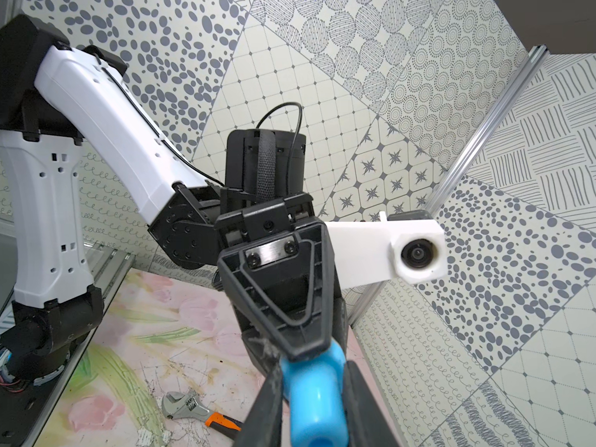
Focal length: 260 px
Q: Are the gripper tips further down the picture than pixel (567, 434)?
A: No.
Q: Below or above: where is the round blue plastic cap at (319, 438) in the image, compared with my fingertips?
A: Below.
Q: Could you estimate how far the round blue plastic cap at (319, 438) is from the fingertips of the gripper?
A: Roughly 0.022 m.
